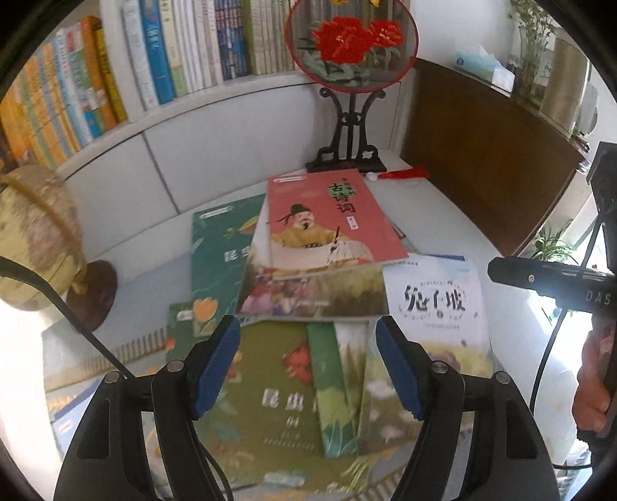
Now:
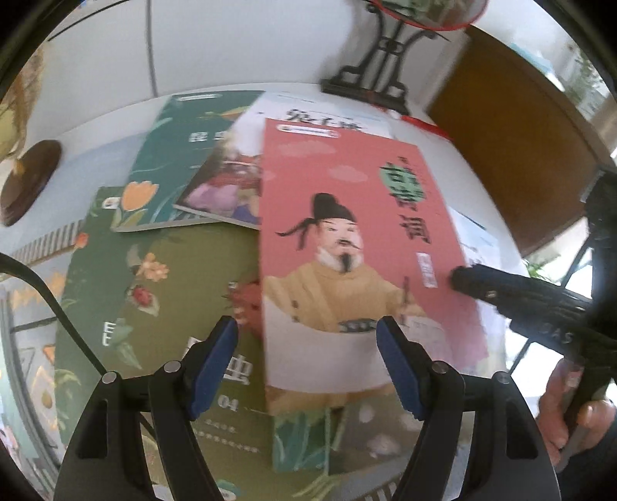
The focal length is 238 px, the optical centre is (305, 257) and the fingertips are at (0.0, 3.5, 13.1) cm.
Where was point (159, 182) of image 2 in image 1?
[217, 298]
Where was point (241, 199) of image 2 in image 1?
[275, 302]
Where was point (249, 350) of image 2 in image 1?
[300, 389]
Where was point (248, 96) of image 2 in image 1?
[254, 203]
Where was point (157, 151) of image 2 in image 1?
[205, 272]
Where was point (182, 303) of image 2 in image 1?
[256, 372]
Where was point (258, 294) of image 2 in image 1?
[302, 357]
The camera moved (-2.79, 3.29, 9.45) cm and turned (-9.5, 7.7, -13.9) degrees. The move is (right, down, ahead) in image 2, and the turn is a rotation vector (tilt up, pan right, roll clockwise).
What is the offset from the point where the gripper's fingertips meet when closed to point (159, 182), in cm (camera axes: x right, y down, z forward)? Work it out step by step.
In image 1: (217, 298)
Lens distortion: too large to triangulate
Estimated depth ≈ 14.8 cm
Right of the camera ≈ -11.0 cm
Down from the camera ≈ -5.6 cm
From the fingertips = (right, down, depth) - fingertips = (-11.0, -5.6, 14.8) - (0.0, 3.5, 13.1) = (-11.0, -9.1, 1.7) cm
Would the fingertips close on that exact spot? no
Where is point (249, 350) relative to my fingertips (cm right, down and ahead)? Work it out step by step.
In image 1: (300, 389)
Lens distortion: too large to triangulate
Estimated depth ≈ 12.3 cm
Right of the camera ≈ -3.1 cm
Down from the camera ≈ 5.2 cm
From the fingertips = (right, down, depth) - fingertips = (-3.1, 5.2, 12.3) - (0.0, 3.5, 13.1) = (-3.1, 1.7, -0.8) cm
Would the fingertips close on that exact spot? maybe
